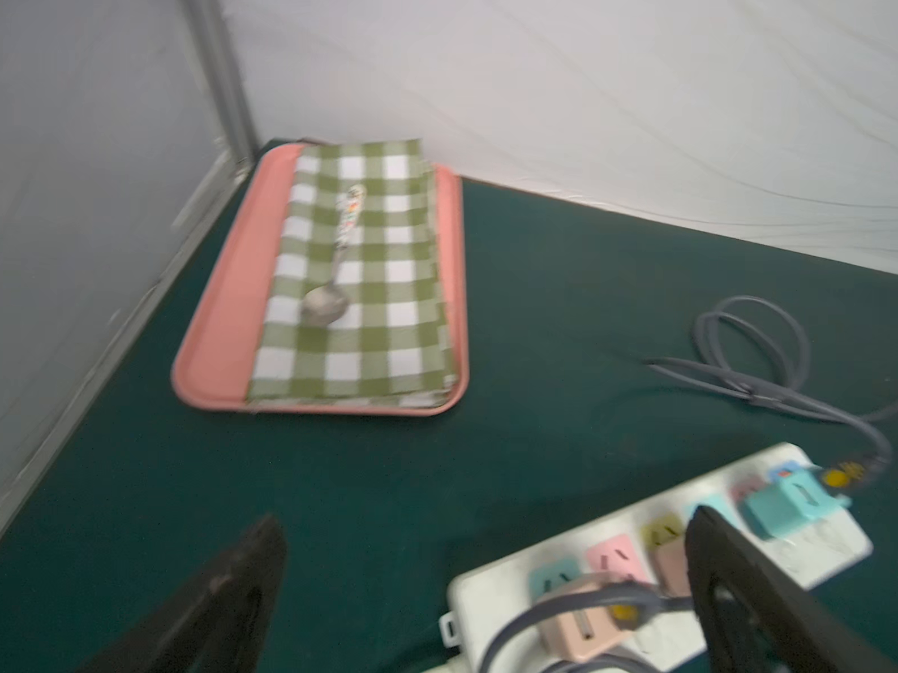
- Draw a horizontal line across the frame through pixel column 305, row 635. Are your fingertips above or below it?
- above
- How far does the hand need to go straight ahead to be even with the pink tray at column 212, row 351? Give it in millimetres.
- about 190 mm
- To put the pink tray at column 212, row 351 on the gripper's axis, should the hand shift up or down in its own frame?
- down
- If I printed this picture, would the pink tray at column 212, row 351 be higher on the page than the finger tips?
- yes
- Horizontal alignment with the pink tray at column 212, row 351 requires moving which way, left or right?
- left
